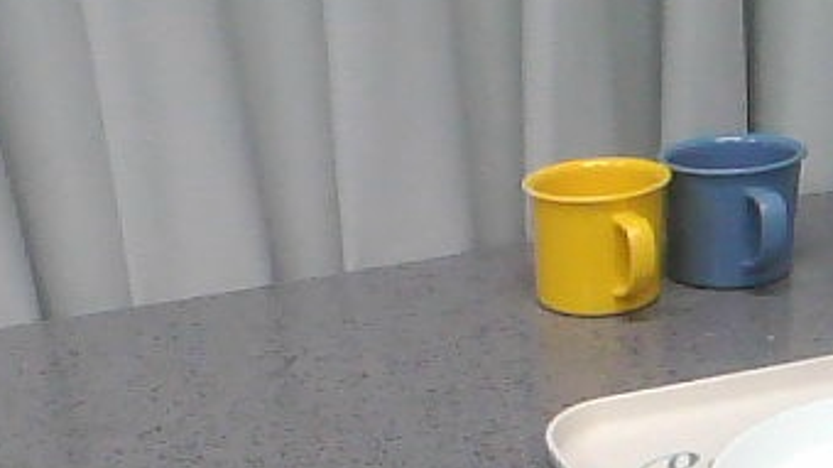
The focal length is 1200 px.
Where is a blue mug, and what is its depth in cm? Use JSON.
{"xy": [733, 182], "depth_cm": 62.6}
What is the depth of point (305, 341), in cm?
66.7
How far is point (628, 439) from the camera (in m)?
0.511
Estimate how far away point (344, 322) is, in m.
0.687
